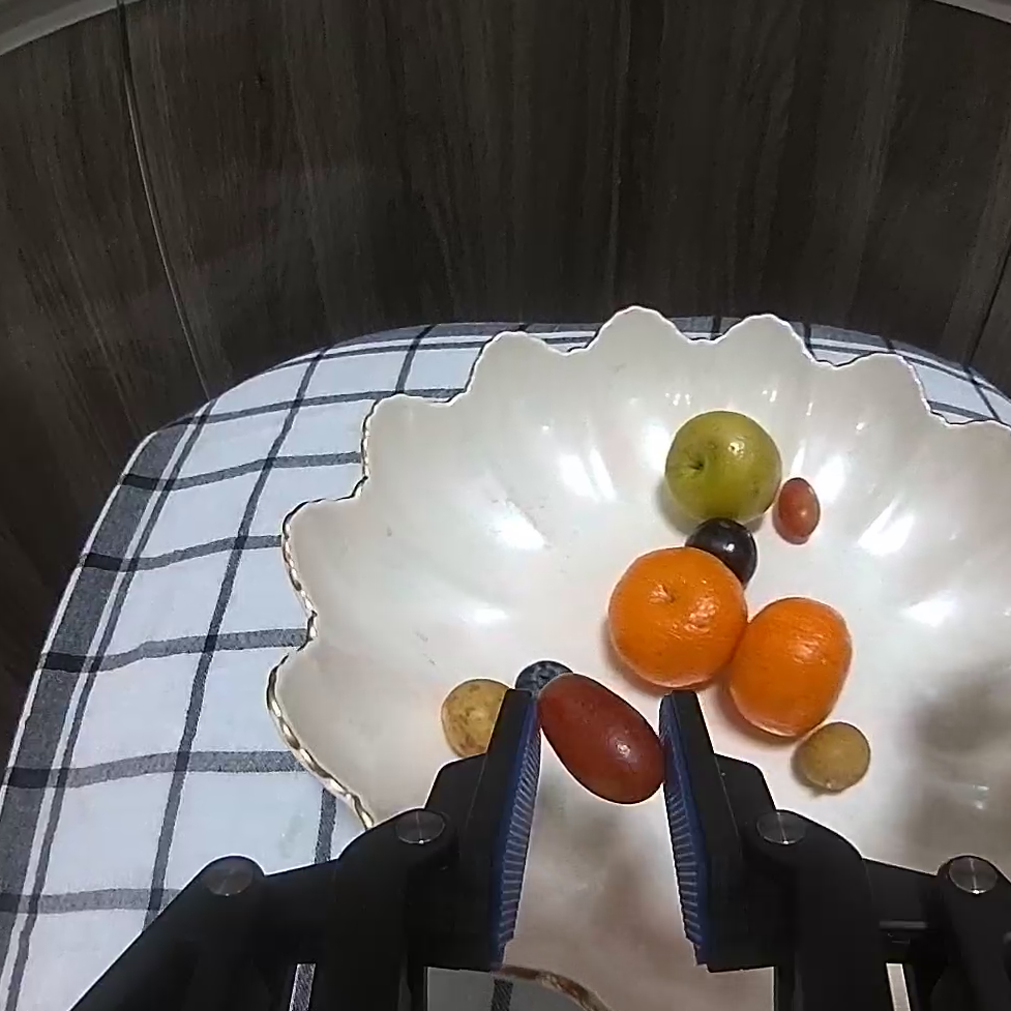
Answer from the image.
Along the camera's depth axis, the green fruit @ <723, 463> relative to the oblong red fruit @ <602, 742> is farther.
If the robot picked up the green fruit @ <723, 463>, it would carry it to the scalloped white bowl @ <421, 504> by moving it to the left in the frame.
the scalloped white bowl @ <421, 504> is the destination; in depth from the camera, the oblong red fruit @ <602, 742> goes farther
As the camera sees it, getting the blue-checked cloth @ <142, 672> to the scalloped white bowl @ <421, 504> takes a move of 0.12 metres right, 0.07 metres up and 0.02 metres forward.
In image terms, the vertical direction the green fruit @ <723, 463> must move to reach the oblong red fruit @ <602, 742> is down.
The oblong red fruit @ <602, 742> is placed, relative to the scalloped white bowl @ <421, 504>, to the right in this shot.
